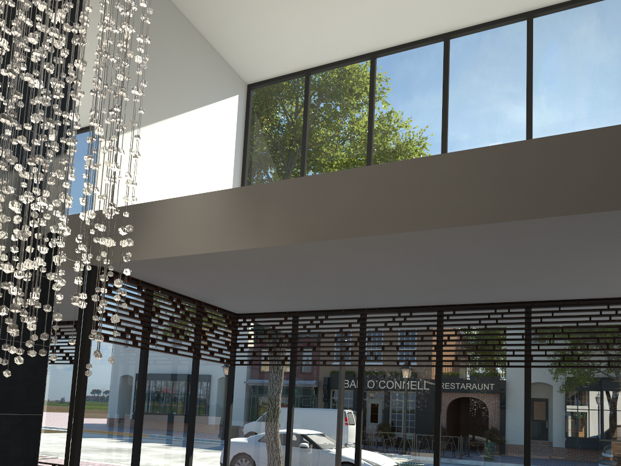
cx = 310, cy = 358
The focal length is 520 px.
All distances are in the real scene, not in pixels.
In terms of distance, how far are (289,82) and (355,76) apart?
93 centimetres

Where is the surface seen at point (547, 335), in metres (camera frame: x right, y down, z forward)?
(2.33, -0.22, 5.12)

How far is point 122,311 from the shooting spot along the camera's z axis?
500cm

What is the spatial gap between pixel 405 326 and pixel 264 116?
3.49 metres

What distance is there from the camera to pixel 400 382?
569 centimetres

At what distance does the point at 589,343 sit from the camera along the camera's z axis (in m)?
4.89

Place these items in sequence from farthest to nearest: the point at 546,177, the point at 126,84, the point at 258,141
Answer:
1. the point at 258,141
2. the point at 126,84
3. the point at 546,177

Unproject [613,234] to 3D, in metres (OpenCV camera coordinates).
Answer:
(1.89, -0.78, 3.27)

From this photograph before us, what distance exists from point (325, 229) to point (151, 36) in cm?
342

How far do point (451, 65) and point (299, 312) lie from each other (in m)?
3.25

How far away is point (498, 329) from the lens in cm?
525

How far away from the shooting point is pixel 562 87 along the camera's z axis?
5329mm

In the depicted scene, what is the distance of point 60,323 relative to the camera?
438 cm

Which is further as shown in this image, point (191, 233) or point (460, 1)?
point (460, 1)

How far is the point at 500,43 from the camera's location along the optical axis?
5651mm

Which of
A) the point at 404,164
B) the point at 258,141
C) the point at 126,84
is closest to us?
the point at 404,164

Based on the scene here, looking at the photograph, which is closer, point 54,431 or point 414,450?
point 54,431

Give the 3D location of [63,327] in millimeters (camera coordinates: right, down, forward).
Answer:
(-2079, -264, 4410)

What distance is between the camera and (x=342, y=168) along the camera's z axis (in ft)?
20.6

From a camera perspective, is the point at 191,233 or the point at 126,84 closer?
the point at 191,233

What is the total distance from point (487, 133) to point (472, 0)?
133 centimetres

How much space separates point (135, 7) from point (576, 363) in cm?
465

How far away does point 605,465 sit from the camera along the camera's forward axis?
479 centimetres
